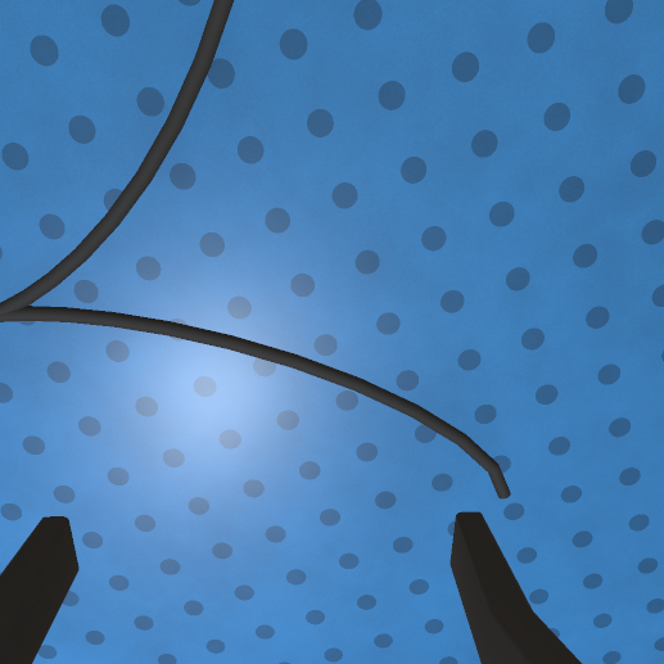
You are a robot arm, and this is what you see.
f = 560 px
Q1. If you stretched a string from point (x=220, y=45) straight to point (x=463, y=113), how long would it be?
A1. approx. 87mm

Q2. If you stretched a string from point (x=523, y=418) straight to point (x=373, y=121), how long would it be?
A2. approx. 137mm

Q3. If you stretched a string from point (x=98, y=283) straight to point (x=493, y=129), how long would it be?
A3. approx. 158mm

Q4. Say whether point (x=523, y=418) sits closer to the lens than point (x=373, y=121) does. Reply YES or NO.
A4. NO

